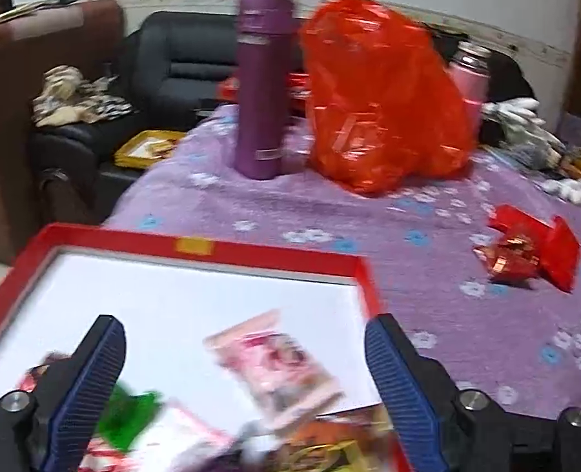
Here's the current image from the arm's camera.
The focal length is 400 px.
Q1. How far apart are the spot at pixel column 72, row 318 and the spot at pixel column 475, row 305 in real space, point to point (centimeters)? Leave out the unit.
A1. 33.1

Q2. Tell which is farther away: the spot at pixel column 473, row 431 or the spot at pixel column 72, row 318.
A2. spot at pixel column 72, row 318

Q3. Depth check: which is nearer the camera, the spot at pixel column 475, row 305 or the spot at pixel column 432, row 442?
A3. spot at pixel column 432, row 442

Q4. depth check: the spot at pixel column 376, row 326 vs the spot at pixel column 268, row 287, which is farther
A4. spot at pixel column 268, row 287

